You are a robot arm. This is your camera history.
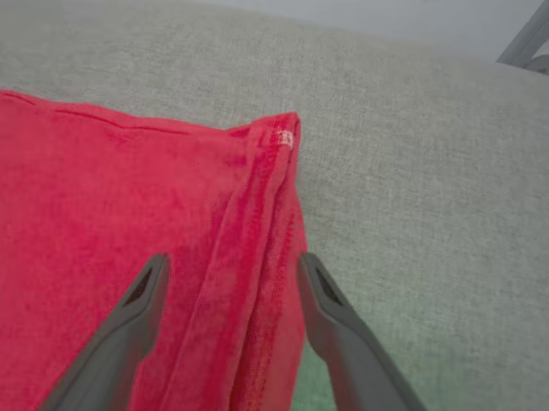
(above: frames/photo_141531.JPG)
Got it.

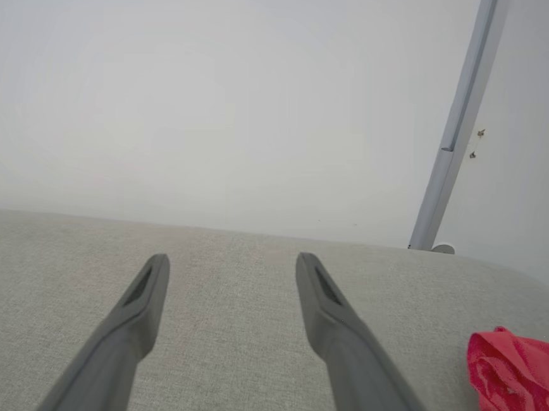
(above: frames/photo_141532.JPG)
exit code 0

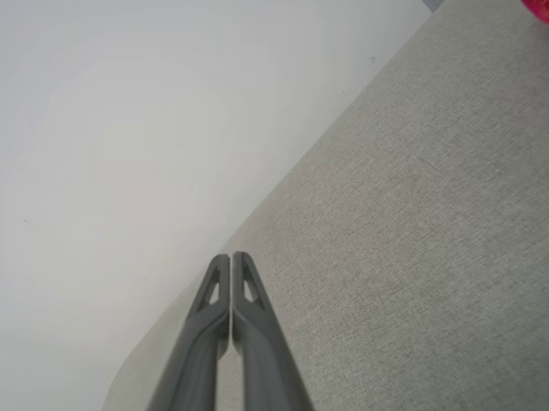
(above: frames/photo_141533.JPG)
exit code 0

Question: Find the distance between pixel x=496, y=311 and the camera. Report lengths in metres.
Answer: Around 0.166 m

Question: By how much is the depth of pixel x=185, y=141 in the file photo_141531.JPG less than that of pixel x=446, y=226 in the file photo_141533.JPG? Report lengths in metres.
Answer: 0.062 m

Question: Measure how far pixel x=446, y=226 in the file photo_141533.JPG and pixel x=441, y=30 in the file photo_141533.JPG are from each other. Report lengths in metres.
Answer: Around 0.226 m

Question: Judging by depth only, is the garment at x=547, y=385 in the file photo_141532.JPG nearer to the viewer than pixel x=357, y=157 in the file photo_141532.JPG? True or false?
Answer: True

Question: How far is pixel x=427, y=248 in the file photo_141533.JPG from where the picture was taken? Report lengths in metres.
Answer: Around 0.206 m

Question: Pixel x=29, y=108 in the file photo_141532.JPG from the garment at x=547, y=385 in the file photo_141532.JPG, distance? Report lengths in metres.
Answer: Around 0.761 m

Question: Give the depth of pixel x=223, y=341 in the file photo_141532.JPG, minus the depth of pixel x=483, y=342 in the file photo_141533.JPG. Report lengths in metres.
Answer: 0.096 m

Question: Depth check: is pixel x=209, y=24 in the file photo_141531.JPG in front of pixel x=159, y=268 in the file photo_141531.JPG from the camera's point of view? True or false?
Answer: False

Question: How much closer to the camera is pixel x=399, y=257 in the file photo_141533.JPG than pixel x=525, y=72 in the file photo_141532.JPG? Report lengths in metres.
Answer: 0.297 m

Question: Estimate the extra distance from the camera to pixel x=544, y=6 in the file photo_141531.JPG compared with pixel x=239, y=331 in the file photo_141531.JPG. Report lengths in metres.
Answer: Around 0.248 m

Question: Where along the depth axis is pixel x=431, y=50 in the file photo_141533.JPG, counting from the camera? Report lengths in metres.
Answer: Around 0.318 m

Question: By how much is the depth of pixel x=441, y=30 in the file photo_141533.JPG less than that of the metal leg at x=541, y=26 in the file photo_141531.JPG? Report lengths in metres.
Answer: 0.050 m

